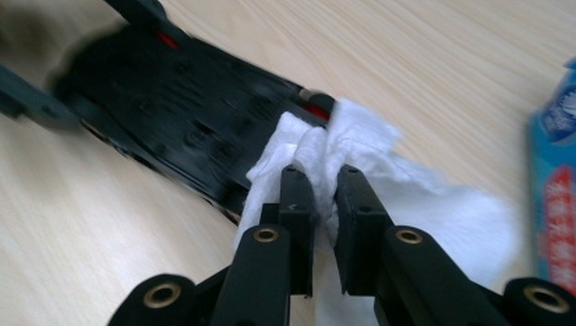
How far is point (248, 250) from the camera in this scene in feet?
0.202

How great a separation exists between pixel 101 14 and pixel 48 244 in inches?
6.54

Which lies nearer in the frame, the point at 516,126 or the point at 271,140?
the point at 271,140

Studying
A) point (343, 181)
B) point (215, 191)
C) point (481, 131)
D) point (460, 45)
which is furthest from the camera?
point (460, 45)

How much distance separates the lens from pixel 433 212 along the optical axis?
103 mm

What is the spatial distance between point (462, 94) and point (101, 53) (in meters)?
0.213

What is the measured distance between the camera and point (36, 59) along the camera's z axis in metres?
0.187

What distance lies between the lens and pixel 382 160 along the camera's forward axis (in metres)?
0.102

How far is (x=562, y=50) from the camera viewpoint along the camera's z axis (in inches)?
8.94

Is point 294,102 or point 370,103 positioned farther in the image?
point 370,103

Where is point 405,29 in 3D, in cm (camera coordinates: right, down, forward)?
(8.8, -10.0, 22.8)

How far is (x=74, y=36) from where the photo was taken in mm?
201

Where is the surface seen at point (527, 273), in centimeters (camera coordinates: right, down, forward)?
(11.1, 5.1, 13.8)

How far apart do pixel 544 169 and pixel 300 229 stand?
14.8cm

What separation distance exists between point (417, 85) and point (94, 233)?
0.201 m

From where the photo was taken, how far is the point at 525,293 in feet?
0.173

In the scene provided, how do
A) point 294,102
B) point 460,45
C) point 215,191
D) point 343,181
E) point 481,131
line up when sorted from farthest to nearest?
1. point 460,45
2. point 481,131
3. point 294,102
4. point 215,191
5. point 343,181

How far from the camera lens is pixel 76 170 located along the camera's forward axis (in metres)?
0.151

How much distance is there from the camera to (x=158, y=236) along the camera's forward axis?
0.137m

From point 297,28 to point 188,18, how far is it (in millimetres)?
79

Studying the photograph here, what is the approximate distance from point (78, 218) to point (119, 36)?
95 mm

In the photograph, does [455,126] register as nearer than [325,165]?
No

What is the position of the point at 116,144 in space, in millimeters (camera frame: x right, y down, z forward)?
(-78, -9, 137)
